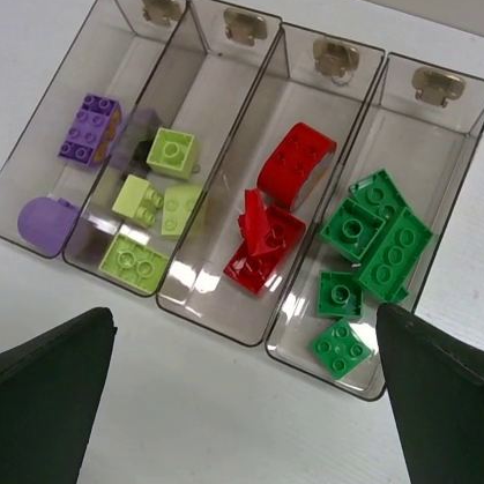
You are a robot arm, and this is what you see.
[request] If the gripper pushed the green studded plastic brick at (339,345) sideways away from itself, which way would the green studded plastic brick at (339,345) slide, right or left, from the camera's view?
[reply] right
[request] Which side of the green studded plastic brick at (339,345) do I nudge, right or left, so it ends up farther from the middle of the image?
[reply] left
